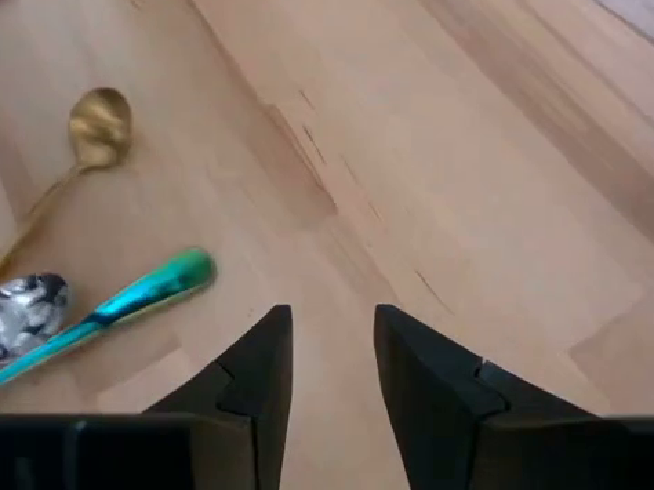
The TCP must translate sideways to align with the teal handle seen at (142, 291), by 8 cm left.
In the gripper's frame, the gold spoon seen at (102, 120) sits relative to its pointing line, up or down, at 4 cm up.
Only counting the approach direction, the gold spoon seen at (102, 120) is forward of the fingertip plane by 13 cm.
Measured from the camera, the teal handle seen at (142, 291) is 19 cm away.
